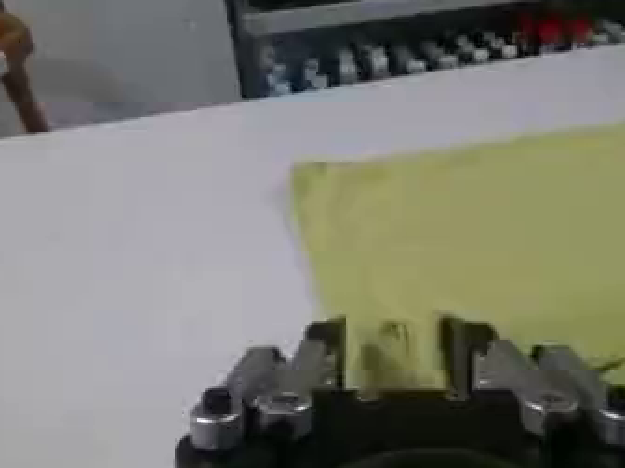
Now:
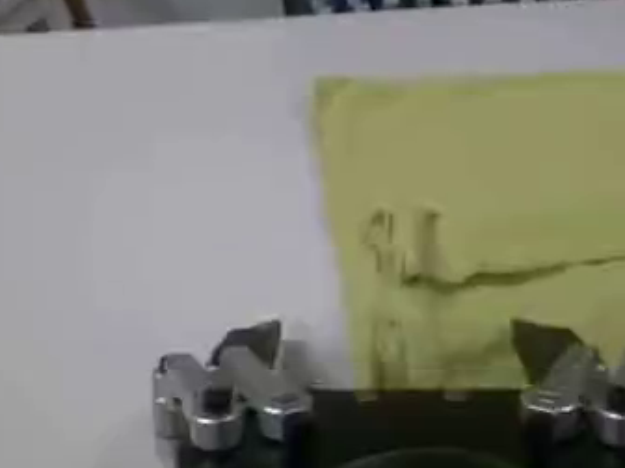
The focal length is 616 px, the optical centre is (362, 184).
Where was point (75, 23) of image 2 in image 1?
[26, 123]
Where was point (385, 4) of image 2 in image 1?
[343, 75]
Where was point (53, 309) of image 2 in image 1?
out of view
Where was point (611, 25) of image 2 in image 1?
[585, 77]
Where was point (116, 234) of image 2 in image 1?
[81, 375]
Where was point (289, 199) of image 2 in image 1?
[279, 308]
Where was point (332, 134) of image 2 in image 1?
[317, 225]
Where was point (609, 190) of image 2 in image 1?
out of view
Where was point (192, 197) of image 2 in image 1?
[167, 318]
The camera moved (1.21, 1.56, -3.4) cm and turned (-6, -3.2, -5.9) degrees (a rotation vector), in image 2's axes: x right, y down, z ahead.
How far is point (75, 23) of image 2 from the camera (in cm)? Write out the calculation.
Match in image 1: (26, 123)
Lens distortion: small
With the camera's turn undone = (26, 123) rotated by (6, 3.2, 5.9) degrees = (75, 27)
Parallax in y = 27 - 23 = 4 px, too small to triangulate
Estimated depth ≈ 132.4 cm
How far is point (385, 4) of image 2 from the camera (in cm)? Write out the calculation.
Match in image 1: (343, 75)
Lens distortion: small
With the camera's turn undone = (343, 75) rotated by (6, 3.2, 5.9) degrees = (392, 7)
Parallax in x = 392 - 385 = 7 px, too small to triangulate
Estimated depth ≈ 128.6 cm
